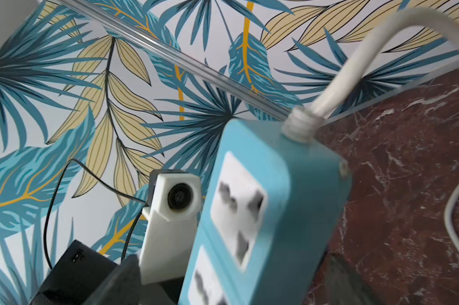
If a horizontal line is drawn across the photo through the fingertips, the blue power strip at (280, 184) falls above it.
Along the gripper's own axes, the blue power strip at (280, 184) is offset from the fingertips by 1.5 cm right, 3.4 cm up and 0.2 cm forward.
